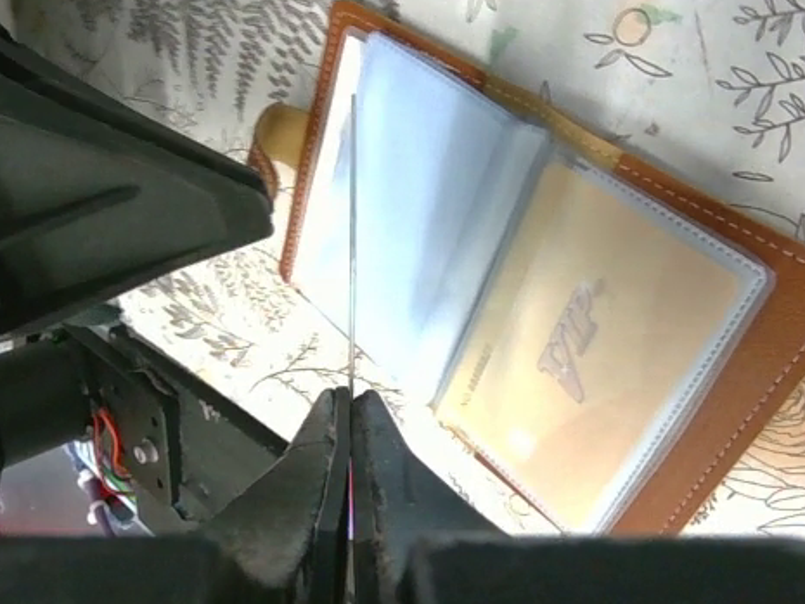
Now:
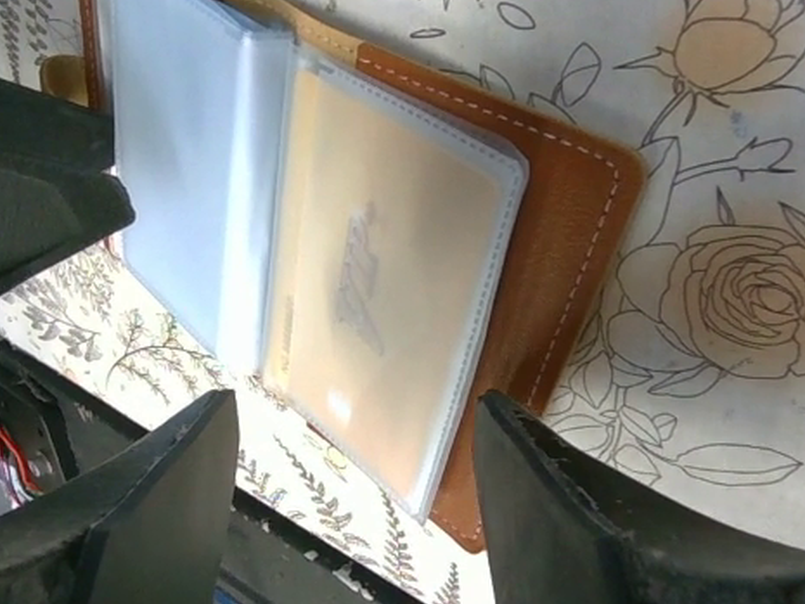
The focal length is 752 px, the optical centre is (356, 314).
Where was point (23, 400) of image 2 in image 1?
[140, 388]
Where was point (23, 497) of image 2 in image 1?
[98, 475]
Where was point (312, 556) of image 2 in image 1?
hidden
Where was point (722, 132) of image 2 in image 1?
out of view
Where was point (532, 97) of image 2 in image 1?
out of view
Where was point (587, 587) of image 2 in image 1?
on the gripper
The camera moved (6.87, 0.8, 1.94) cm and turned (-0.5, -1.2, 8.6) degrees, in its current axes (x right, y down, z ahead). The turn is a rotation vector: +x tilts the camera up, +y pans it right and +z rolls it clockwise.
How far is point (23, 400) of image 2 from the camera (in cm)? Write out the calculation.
Same point in image 1: (140, 388)
Lens distortion: small
With the camera's turn undone = (140, 388) rotated by (0.5, 1.2, -8.6) degrees = (170, 411)
Shift in x = 170 − 23 = 147 px
Pixels from centre = 170 − 356 = -186 px
Depth = (focal length × move right − pixels from centre × move ahead) ÷ shift = (752 × 6.87 − (-186) × 1.94) ÷ 147 = (5166.24 − (-360.84)) ÷ 147 = 5527.08 ÷ 147 = 37.6 cm
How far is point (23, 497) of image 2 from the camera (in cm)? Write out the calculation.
Same point in image 1: (98, 475)
Lens distortion: small
With the camera's turn undone = (98, 475) rotated by (0.5, 1.2, -8.6) degrees = (142, 502)
Shift in x = 142 − 23 = 119 px
Pixels from centre = 142 − 356 = -214 px
Depth = (focal length × move right − pixels from centre × move ahead) ÷ shift = (752 × 6.87 − (-214) × 1.94) ÷ 119 = (5166.24 − (-415.16)) ÷ 119 = 5581.4 ÷ 119 = 46.9 cm
